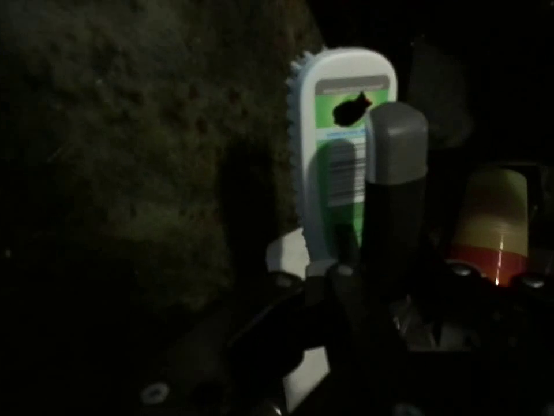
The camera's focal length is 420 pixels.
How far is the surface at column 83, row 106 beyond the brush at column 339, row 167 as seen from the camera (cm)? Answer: 3.1cm
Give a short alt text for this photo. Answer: Pale scrubbing brush among dimly lit objects
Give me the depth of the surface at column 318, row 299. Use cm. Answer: 12.1cm
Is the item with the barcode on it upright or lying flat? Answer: It is upright.
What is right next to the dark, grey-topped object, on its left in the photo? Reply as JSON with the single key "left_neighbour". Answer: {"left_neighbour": "brush with a green label"}
